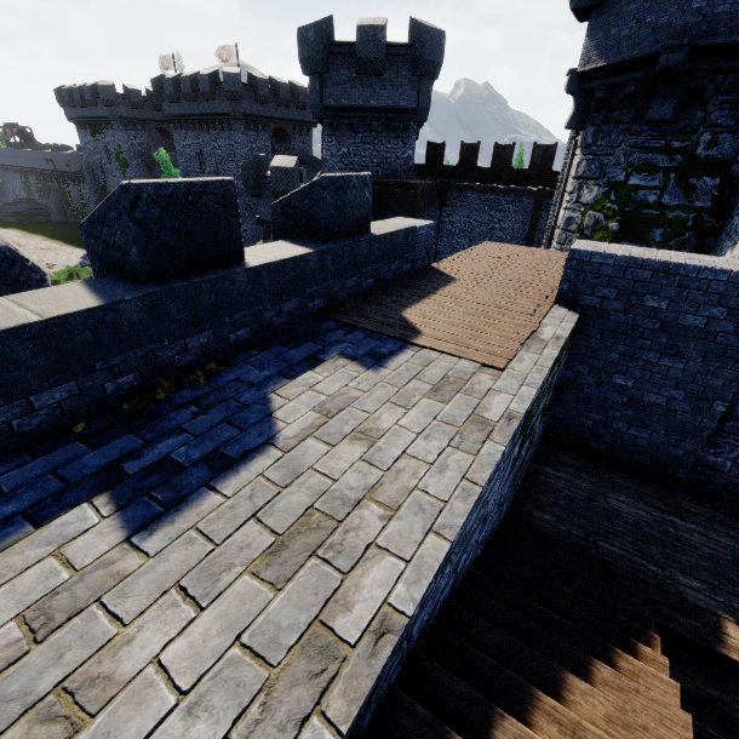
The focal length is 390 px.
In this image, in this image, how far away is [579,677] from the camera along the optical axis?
2.98 meters

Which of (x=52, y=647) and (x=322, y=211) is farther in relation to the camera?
(x=322, y=211)

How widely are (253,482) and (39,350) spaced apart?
216cm

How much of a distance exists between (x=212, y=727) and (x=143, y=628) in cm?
69

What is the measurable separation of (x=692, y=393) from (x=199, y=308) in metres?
7.84

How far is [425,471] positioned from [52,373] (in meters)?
3.39

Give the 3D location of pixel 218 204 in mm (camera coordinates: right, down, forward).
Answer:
(-1772, -1940, 4586)

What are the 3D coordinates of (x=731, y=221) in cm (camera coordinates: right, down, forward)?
(804, -329, 870)

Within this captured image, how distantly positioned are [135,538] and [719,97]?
13.0m

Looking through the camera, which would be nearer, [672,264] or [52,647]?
[52,647]

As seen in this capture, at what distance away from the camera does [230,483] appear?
3093mm

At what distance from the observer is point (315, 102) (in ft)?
65.7

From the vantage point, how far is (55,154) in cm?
5840

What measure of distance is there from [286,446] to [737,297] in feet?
22.7

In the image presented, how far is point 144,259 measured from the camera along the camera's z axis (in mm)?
4067

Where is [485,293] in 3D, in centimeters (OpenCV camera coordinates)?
(225, -147, 758)

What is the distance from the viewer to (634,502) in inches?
267

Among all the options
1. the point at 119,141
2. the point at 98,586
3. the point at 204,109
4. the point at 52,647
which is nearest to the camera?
the point at 52,647

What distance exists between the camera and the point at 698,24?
800 centimetres

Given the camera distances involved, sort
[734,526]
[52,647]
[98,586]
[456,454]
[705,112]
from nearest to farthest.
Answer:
[52,647], [98,586], [456,454], [734,526], [705,112]

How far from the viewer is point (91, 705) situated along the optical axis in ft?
6.05

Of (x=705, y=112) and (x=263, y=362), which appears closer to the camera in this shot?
(x=263, y=362)

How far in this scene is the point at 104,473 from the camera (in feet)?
10.5
